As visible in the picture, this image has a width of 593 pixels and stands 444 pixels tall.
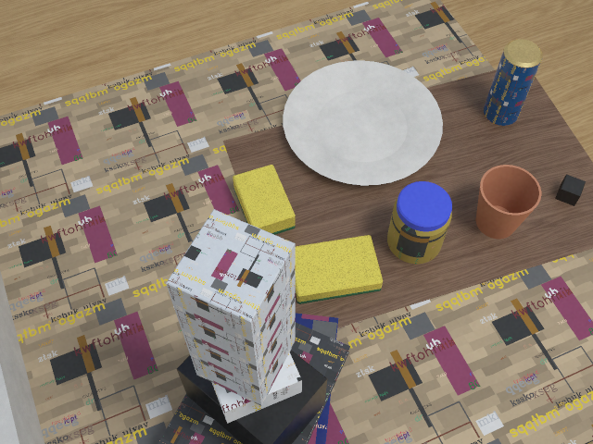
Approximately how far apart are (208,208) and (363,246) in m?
0.227

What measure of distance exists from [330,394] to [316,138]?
0.397m

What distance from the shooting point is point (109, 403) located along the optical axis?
0.875m

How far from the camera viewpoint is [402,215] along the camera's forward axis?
90.0 cm

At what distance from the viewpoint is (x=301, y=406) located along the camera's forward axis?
2.401 ft

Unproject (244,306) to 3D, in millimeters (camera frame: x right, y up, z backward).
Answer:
(-38, -62, -527)

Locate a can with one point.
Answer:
(512, 81)

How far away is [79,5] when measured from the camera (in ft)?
8.125

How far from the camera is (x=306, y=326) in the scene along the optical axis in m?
0.873

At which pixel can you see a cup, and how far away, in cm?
(506, 196), 100.0 cm

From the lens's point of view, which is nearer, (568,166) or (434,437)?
(434,437)

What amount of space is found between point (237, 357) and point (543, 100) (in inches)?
29.15

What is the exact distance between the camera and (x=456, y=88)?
1.136 metres

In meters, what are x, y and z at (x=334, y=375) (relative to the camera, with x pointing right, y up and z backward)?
(0.044, -0.178, -0.842)

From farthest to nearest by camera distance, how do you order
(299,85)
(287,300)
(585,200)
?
(299,85), (585,200), (287,300)

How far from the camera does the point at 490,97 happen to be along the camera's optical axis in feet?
3.504

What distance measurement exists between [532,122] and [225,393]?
2.184 ft

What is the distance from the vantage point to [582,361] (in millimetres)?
905
